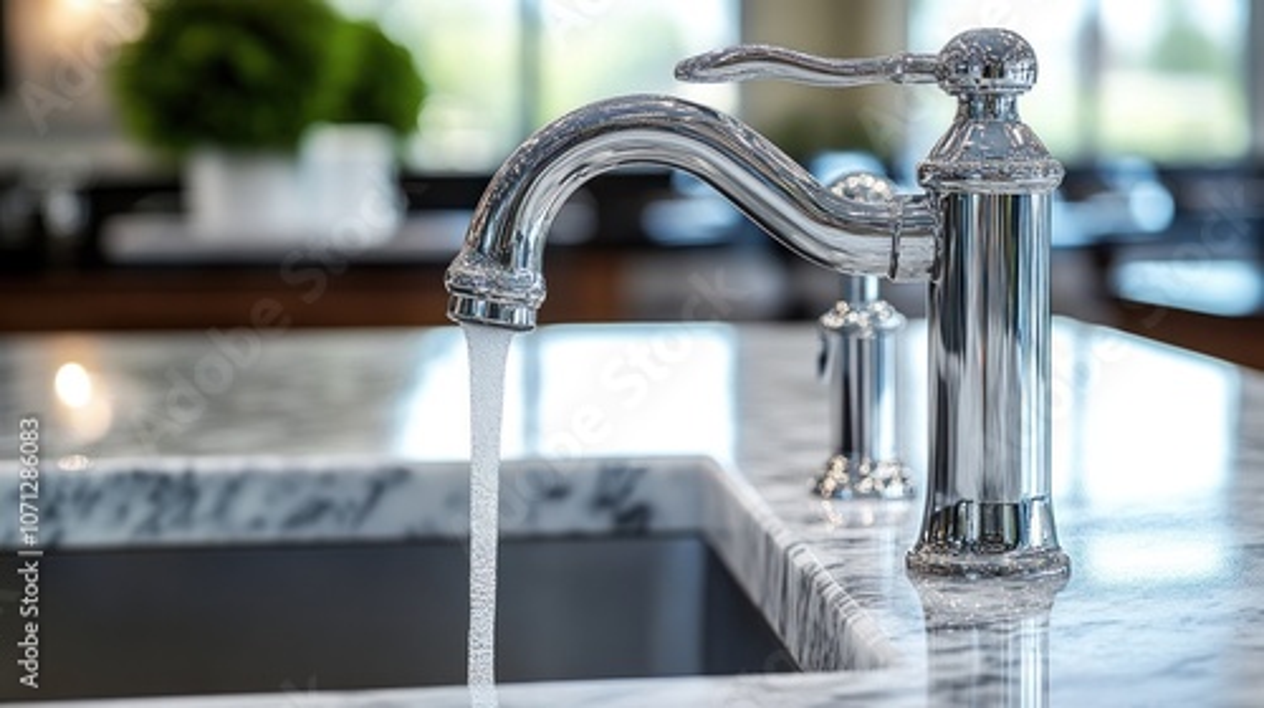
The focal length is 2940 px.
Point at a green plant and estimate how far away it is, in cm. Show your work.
Location: (372, 79)
Edges: (342, 24), (403, 132)
Apparent size = √((403 − 342)² + (132 − 24)²) = 124 px
Physical size ≈ 15.8 cm
Depth = focal length × physical size ÷ apparent size = 2940 × 15.8 ÷ 124 = 374.6 cm
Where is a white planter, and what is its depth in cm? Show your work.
Location: (246, 195)
Edges: (188, 185), (304, 208)
Apparent size = √((304 − 188)² + (208 − 185)²) = 118 px
Physical size ≈ 14.4 cm
Depth = focal length × physical size ÷ apparent size = 2940 × 14.4 ÷ 118 = 358.8 cm
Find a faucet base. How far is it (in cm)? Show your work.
Location: (989, 542)
Edges: (908, 552), (1055, 539)
Apparent size = √((1055 − 908)² + (552 − 539)²) = 148 px
Physical size ≈ 6.1 cm
Depth = focal length × physical size ÷ apparent size = 2940 × 6.1 ÷ 148 = 121.2 cm
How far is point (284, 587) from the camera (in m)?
1.568
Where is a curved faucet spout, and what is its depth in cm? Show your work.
Location: (696, 152)
Edges: (479, 208), (923, 198)
Apparent size = √((923 − 479)² + (208 − 198)²) = 444 px
Physical size ≈ 18.1 cm
Depth = focal length × physical size ÷ apparent size = 2940 × 18.1 ÷ 444 = 119.9 cm
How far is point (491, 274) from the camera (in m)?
1.161
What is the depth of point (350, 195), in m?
3.638
